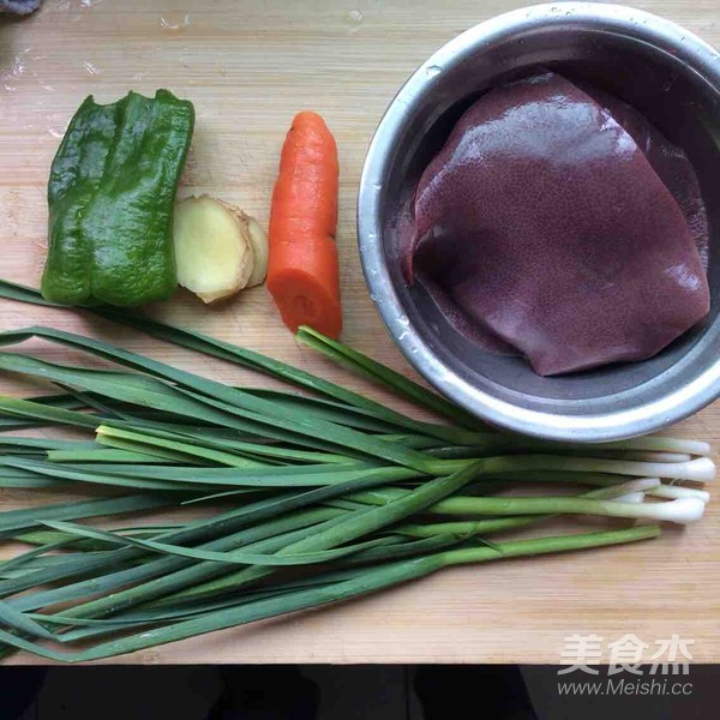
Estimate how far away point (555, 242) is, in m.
0.35
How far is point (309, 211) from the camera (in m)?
0.39
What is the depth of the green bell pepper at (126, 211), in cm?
38.3
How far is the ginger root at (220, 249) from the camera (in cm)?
39.6
